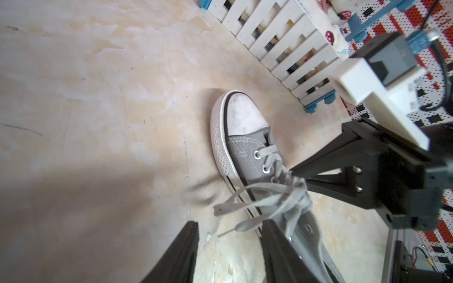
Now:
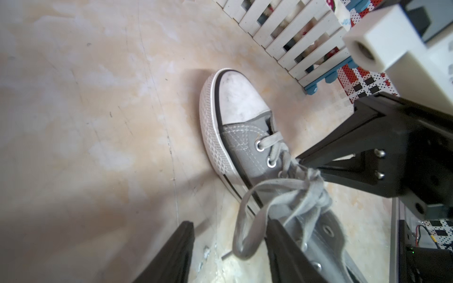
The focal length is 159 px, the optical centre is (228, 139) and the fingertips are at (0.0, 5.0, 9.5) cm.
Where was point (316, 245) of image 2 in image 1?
[299, 240]
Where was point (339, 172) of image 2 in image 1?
[326, 185]
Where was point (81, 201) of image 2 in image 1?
[122, 184]
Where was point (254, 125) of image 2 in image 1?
[254, 138]
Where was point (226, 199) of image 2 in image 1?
[227, 196]
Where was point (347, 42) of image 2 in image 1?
[330, 79]
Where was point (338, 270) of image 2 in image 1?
[316, 263]
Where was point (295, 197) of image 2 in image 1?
[279, 198]
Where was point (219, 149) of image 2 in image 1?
[224, 154]
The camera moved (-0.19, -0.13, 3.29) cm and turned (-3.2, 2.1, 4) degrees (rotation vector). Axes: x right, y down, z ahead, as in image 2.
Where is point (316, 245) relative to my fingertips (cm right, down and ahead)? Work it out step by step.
Same point in image 1: (299, 240)
Lens distortion: small
Corrected for the turn = (299, 240) rotated by (3.2, -2.1, -4) degrees = (296, 222)
Parallax in y = 222 − 245 = -23 px
Pixels from centre = 222 − 139 = 83 px
Depth = (focal length × move down − pixels from centre × move ahead) ÷ parallax = (159 × (-0.13) − 83 × 3.29) ÷ (-23) = (-20.67 − 273.07) ÷ (-23) = -293.74 ÷ (-23) = 12.8 cm
Right of the camera ≈ 7.1 cm
Down from the camera ≈ 8.0 cm
Offset = (right, down, depth) − fingertips = (7.1, 8.0, 12.8) − (0.0, 5.0, 9.5) = (7.1, 3.0, 3.3) cm
Would closing now pinch that exact spot? no
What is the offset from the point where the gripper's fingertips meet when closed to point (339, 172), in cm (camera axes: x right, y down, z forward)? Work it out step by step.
Same point in image 1: (326, 185)
Lens distortion: small
Corrected for the turn = (326, 185) rotated by (3.2, -2.1, -4) degrees = (319, 168)
Parallax in x = 319 − 339 = -20 px
Pixels from centre = 319 − 228 = 91 px
Depth = (focal length × move right − pixels from centre × move ahead) ÷ parallax = (159 × (-0.19) − 91 × 3.29) ÷ (-20) = (-30.21 − 299.39) ÷ (-20) = -329.6 ÷ (-20) = 16.5 cm
Right of the camera ≈ 11.5 cm
Down from the camera ≈ 3.2 cm
Offset = (right, down, depth) − fingertips = (11.5, 3.2, 16.5) − (0.0, 5.0, 9.5) = (11.5, -1.8, 7.0) cm
Would closing now pinch that exact spot? no
